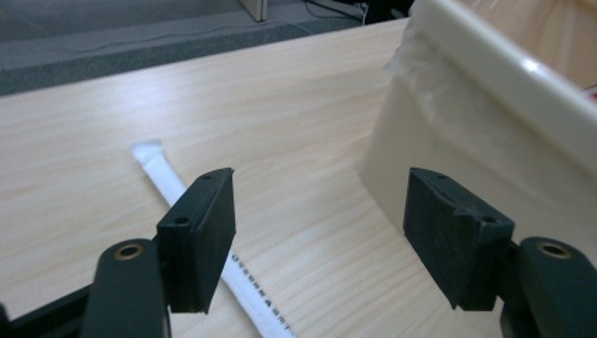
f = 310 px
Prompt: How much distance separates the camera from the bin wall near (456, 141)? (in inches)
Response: ~6.1 in

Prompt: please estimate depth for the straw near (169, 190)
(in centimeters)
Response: ~23.7 cm

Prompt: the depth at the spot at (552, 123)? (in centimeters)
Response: ~11.7 cm

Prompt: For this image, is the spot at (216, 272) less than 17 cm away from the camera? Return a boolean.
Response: true

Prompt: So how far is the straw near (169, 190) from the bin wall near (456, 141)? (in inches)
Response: ~7.9 in

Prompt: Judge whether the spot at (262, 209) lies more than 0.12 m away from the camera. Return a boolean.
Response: true

